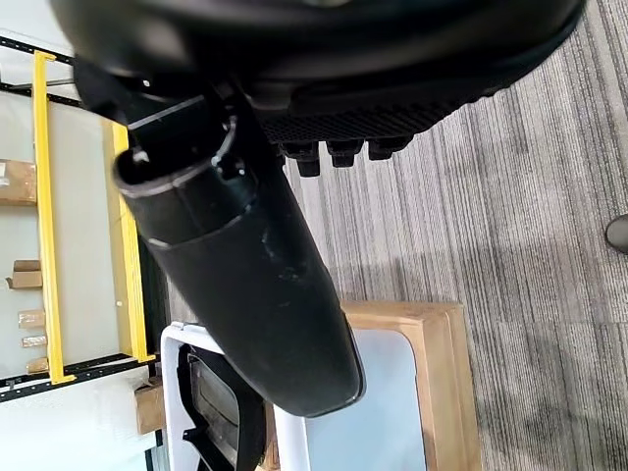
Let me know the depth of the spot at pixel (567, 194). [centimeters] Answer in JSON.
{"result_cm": 50.6}
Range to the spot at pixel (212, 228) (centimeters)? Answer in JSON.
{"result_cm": 6.3}
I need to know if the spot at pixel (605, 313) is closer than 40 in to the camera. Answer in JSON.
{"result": true}
